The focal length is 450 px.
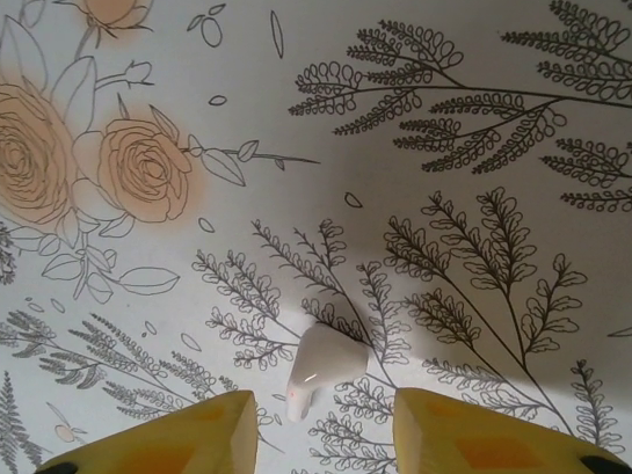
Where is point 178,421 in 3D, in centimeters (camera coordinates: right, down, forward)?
(-2.3, 3.1, 7.7)

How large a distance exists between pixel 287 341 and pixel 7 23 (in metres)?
0.103

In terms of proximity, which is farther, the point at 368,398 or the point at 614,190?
the point at 368,398

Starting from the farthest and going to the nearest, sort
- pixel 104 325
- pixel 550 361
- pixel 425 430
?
pixel 104 325
pixel 550 361
pixel 425 430

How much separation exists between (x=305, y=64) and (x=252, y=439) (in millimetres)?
74

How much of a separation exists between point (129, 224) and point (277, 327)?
0.047 m

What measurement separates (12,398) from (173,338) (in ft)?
0.295

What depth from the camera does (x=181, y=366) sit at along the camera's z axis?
0.430ft

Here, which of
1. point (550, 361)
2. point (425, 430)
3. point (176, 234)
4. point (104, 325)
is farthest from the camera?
point (104, 325)

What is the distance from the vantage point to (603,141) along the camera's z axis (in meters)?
0.076

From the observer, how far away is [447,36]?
7.8cm

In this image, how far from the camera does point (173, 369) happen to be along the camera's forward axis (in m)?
0.133

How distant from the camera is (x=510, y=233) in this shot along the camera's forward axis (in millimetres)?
87

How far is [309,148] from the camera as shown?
0.094 meters

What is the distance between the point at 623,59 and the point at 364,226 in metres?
0.053

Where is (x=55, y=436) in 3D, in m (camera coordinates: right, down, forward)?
(-0.098, 0.075, 0.169)

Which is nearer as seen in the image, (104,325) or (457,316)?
(457,316)

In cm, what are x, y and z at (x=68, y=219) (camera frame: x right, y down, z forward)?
(-6.8, -0.5, 12.5)

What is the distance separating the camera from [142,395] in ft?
0.467

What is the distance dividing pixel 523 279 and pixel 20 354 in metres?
0.162

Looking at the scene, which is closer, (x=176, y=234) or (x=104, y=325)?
(x=176, y=234)

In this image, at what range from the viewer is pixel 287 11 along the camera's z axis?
86 millimetres

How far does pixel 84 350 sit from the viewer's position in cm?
14.4
